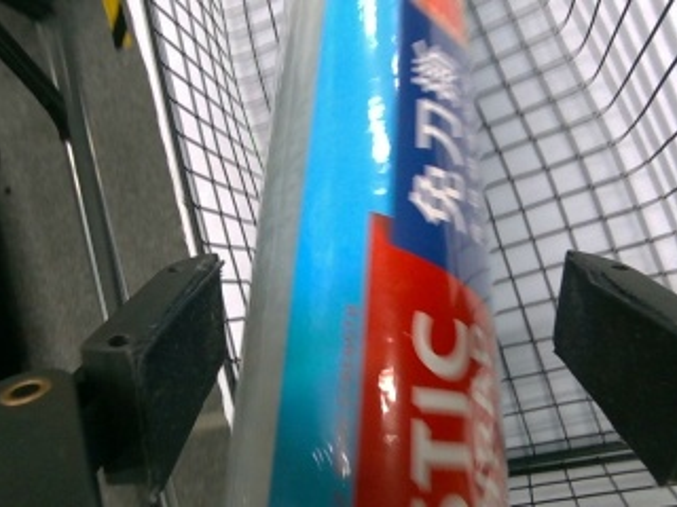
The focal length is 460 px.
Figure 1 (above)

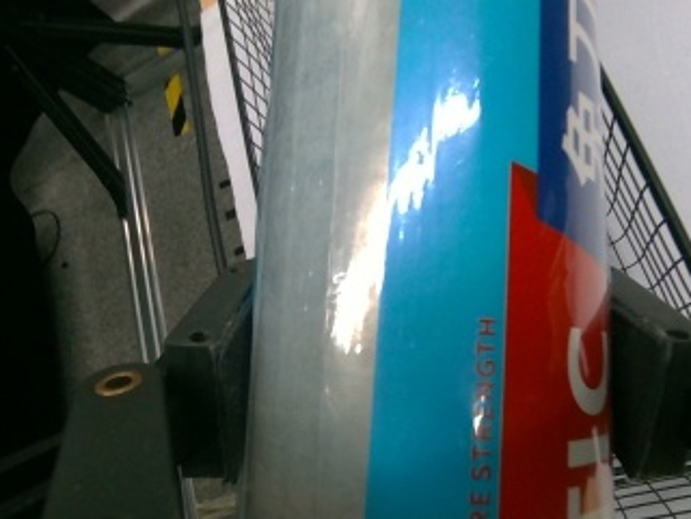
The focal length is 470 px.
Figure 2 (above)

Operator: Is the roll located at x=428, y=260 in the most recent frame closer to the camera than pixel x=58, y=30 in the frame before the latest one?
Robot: Yes.
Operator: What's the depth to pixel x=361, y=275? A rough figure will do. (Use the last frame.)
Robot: 0.06 m.
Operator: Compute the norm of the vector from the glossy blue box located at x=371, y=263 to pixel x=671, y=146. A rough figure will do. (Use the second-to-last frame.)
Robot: 0.15 m.
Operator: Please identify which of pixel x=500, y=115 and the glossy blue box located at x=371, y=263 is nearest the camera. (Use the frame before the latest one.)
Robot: The glossy blue box located at x=371, y=263.
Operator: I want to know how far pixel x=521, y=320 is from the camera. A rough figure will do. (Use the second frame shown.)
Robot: 0.06 m.
